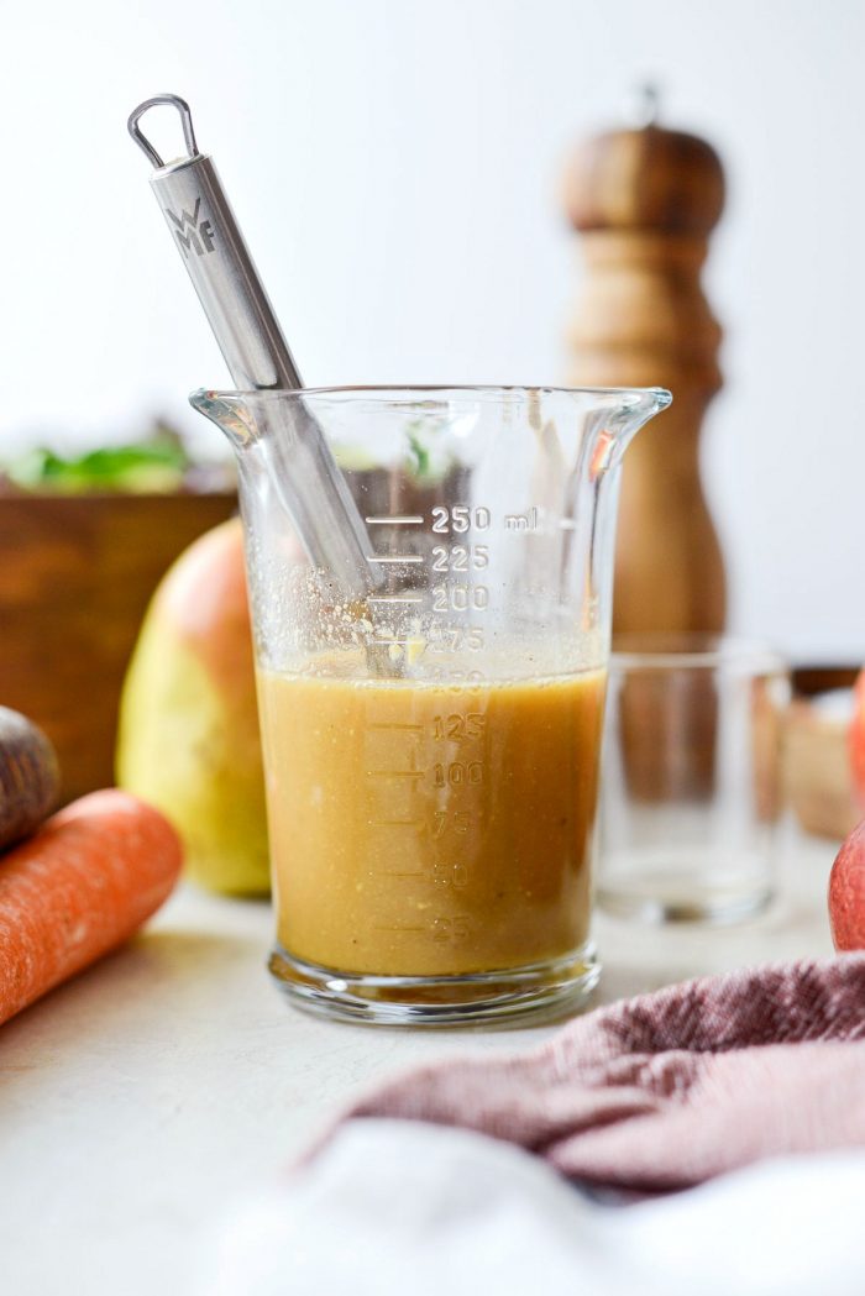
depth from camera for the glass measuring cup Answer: 44.7 centimeters
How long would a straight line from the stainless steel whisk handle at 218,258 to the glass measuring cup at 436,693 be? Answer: 9.4 centimeters
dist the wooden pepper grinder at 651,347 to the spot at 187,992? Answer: 27.6 centimeters
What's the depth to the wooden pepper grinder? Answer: 68.1 centimeters
